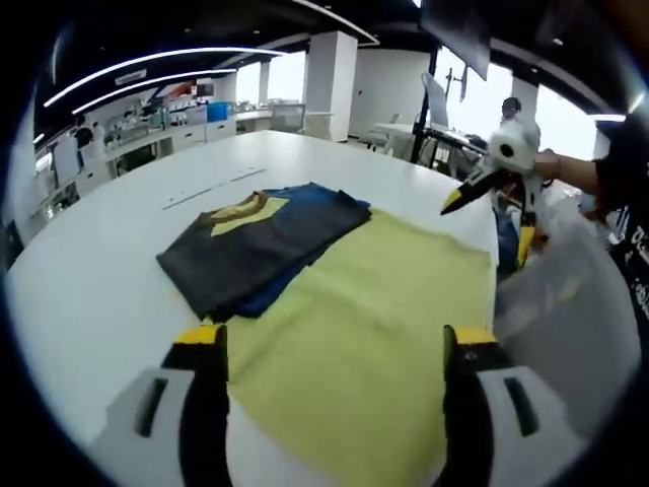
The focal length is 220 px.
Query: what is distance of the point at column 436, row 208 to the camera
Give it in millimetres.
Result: About 434 mm.
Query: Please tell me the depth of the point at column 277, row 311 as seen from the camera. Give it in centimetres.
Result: About 20.0 cm.
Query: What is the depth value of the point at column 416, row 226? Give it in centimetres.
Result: About 35.7 cm.
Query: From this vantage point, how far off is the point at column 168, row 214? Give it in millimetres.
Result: About 330 mm.
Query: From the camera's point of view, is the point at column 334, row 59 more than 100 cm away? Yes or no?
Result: Yes.
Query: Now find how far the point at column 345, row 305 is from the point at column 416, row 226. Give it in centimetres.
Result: About 21.6 cm.
